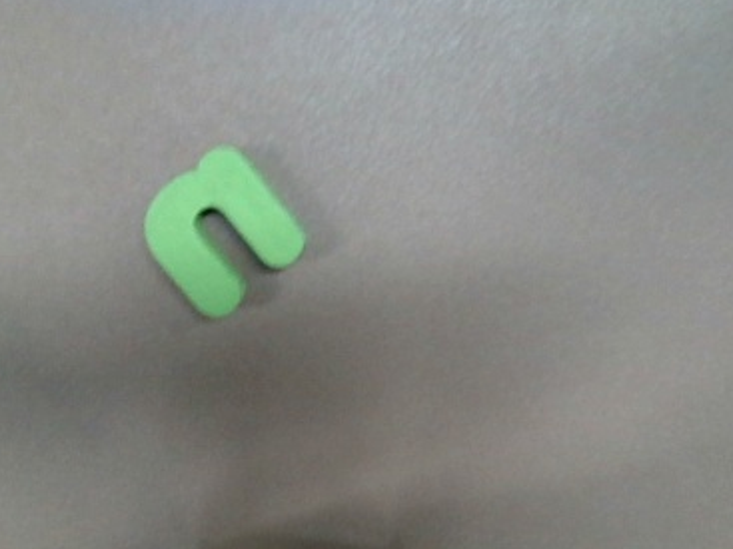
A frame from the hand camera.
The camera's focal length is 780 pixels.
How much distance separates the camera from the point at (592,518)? 15.2 centimetres
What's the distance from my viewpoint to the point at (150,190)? 14.1 centimetres
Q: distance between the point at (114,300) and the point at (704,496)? 12.1 centimetres
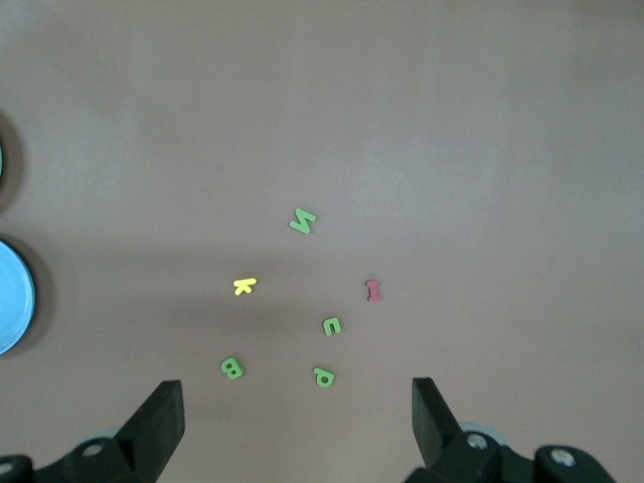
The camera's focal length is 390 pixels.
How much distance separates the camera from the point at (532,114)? 56.5 centimetres
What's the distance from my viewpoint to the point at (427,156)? 57.1 centimetres
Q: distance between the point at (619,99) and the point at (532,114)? 12.7 centimetres
